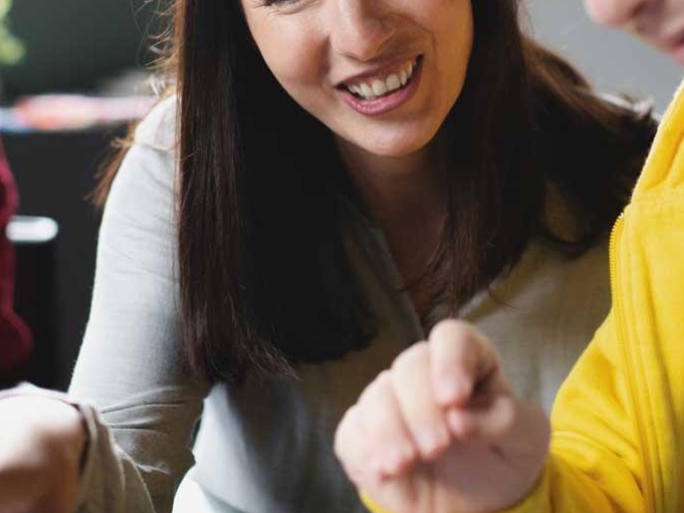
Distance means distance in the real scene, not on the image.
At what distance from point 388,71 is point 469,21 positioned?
12 cm

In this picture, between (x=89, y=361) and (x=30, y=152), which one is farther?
(x=30, y=152)

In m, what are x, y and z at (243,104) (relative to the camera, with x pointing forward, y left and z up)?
(1.51, 0.09, 0.14)

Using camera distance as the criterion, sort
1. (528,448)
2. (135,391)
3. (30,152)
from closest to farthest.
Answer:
1. (528,448)
2. (135,391)
3. (30,152)

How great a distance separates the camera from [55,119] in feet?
13.0

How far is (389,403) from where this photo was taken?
0.90m

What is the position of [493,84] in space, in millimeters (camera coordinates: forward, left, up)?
(1585, -152, 172)

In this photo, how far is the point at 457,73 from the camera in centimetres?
150

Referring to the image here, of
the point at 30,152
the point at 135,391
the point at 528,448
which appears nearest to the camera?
the point at 528,448

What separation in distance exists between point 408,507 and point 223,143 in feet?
1.91

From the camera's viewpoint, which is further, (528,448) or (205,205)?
(205,205)

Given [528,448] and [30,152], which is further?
[30,152]

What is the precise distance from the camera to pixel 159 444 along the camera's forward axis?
134 cm

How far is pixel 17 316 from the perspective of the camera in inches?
106

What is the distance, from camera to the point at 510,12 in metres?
1.60

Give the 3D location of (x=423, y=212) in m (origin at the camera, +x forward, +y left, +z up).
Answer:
(1.61, -0.08, 0.05)

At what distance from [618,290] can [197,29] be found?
0.52 m

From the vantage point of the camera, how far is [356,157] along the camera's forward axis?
5.22 feet

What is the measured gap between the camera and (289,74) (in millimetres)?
1442

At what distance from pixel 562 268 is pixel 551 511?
1.86ft

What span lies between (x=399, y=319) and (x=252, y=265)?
0.17m

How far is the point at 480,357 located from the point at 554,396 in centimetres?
61

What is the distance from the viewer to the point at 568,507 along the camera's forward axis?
105cm
